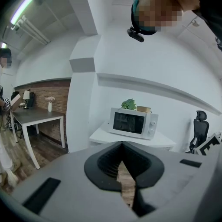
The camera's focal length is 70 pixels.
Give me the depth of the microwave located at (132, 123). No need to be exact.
55 cm
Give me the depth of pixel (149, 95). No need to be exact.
95 cm
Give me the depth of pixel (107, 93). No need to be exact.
105 cm
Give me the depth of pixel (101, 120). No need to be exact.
110 cm
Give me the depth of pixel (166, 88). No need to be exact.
87 cm
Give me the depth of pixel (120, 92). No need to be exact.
102 cm
